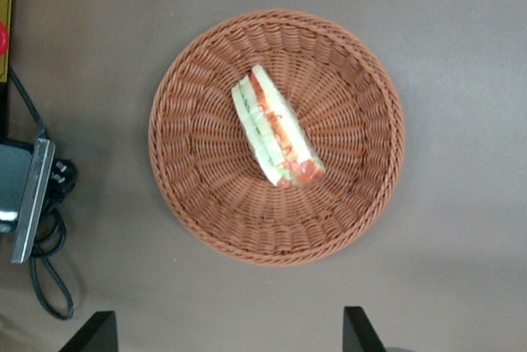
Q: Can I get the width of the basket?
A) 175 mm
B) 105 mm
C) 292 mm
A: C) 292 mm
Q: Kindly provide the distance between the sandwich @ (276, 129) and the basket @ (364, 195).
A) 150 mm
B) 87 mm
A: A) 150 mm
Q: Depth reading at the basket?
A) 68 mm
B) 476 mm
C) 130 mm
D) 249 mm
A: B) 476 mm
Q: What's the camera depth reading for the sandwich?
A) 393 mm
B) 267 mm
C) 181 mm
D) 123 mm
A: A) 393 mm
